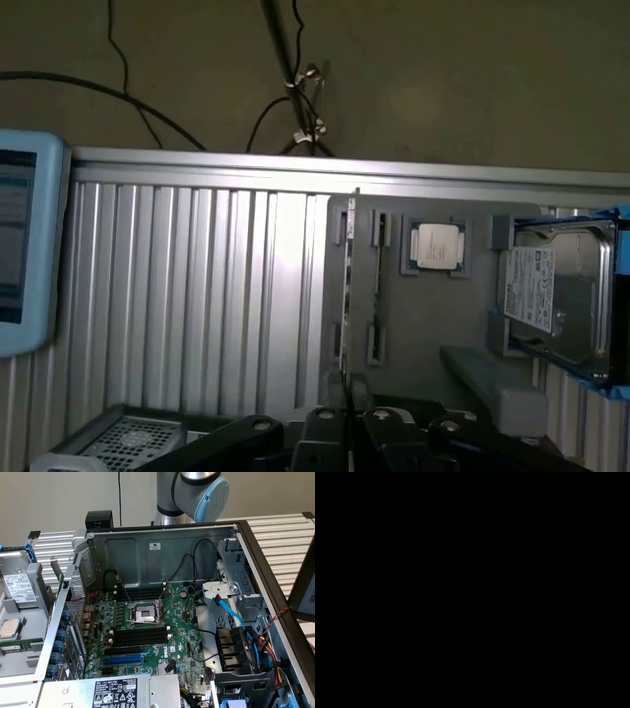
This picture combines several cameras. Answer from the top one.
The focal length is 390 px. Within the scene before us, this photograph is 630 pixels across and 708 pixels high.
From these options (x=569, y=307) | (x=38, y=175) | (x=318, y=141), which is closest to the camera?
(x=569, y=307)

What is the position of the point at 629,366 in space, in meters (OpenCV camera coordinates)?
(0.183, 0.073, 0.222)

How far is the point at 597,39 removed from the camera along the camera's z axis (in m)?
1.230

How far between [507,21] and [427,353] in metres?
1.306

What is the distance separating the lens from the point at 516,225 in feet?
1.124

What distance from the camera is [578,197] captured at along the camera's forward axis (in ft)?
1.243

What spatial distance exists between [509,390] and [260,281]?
240 millimetres

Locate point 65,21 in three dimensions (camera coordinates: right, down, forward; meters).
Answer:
(-0.828, -0.732, 1.276)

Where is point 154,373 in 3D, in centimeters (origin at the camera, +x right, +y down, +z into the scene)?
(-16.4, 13.7, 39.6)

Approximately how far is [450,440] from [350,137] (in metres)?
1.210

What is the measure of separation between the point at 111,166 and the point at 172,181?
0.233ft

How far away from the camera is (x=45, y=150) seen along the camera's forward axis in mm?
364

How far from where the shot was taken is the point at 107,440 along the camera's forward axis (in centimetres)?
34.3

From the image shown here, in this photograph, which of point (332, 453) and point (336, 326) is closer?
point (332, 453)

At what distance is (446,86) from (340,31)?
1.282 ft

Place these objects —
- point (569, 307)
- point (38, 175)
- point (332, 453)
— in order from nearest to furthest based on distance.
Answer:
point (332, 453)
point (569, 307)
point (38, 175)

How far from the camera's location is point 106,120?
1251mm

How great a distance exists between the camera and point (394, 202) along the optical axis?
14.94 inches

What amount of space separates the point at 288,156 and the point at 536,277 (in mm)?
248

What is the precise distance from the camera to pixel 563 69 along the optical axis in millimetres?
1231

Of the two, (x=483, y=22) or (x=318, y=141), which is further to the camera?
(x=483, y=22)

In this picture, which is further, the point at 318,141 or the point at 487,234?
the point at 318,141

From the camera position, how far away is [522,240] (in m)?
0.327
